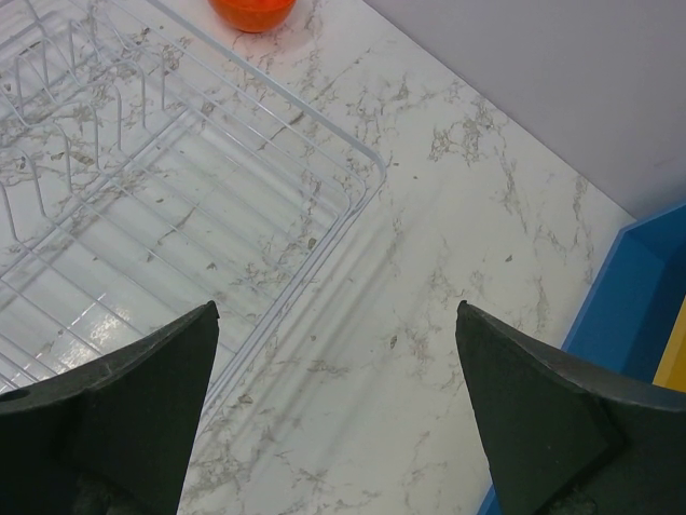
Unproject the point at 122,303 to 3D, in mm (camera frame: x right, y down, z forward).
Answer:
(-198, 42, 375)

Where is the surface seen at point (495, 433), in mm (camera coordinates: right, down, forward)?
(42, 48, 114)

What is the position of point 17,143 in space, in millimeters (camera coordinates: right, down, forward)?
(-312, -110, 399)

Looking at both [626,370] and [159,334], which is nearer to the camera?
[159,334]

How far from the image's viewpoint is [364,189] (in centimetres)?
46.5

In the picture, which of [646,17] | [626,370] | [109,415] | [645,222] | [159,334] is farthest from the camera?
[645,222]

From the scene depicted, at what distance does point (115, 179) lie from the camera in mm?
409

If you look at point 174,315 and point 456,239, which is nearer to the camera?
point 174,315

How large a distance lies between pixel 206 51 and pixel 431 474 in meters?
0.508

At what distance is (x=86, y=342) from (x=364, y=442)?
259 mm

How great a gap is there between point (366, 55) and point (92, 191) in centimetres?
35.8

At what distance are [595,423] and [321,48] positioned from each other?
53.9cm

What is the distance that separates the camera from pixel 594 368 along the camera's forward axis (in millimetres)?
91

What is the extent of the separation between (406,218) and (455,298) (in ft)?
0.335

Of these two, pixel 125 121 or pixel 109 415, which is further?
pixel 125 121

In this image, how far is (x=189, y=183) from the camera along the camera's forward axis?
0.425 meters

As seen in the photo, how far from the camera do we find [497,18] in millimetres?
478

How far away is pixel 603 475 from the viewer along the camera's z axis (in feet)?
0.225

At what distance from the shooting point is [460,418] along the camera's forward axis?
1.347ft

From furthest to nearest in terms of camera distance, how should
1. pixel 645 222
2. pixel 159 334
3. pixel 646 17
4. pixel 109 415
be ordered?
pixel 645 222 > pixel 646 17 > pixel 159 334 > pixel 109 415

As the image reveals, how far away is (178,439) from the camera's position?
0.373ft

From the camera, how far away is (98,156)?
41.3 cm

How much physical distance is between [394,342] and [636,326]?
29.1 centimetres
